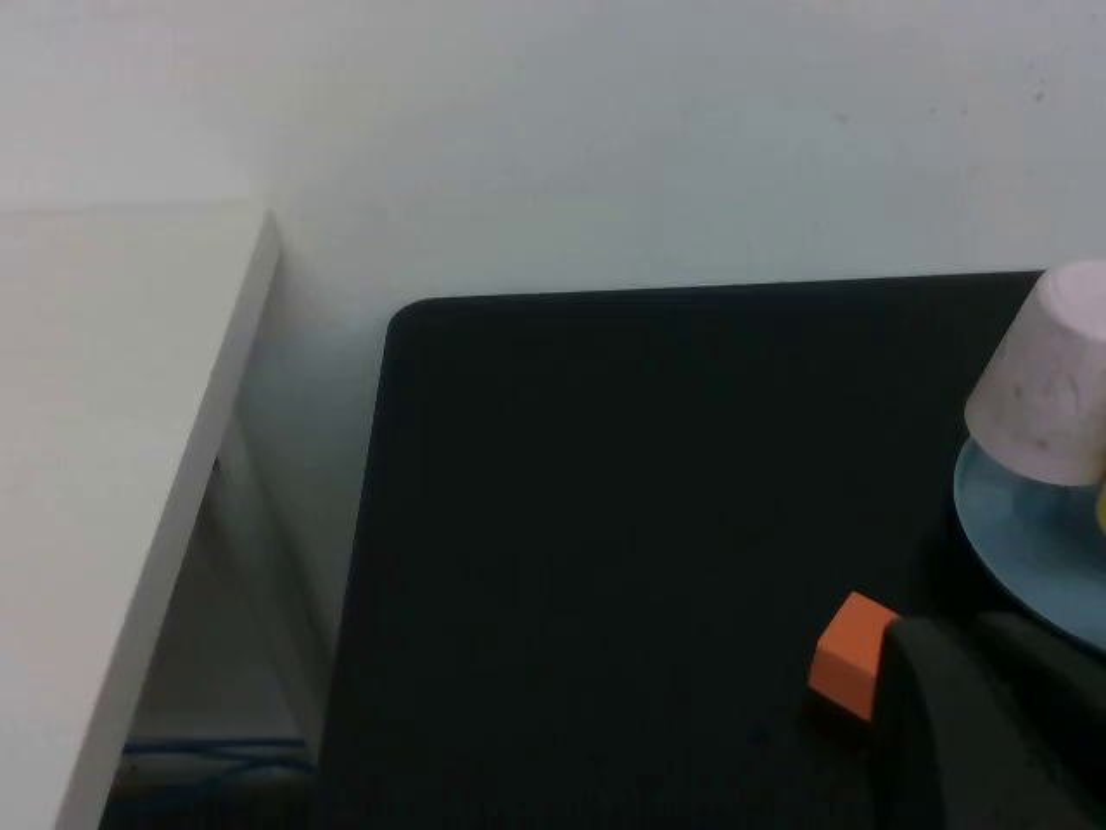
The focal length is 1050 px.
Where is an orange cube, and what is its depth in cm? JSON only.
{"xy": [847, 657], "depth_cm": 50.3}
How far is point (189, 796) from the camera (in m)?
1.43
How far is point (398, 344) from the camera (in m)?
0.75
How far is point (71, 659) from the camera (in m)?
0.46
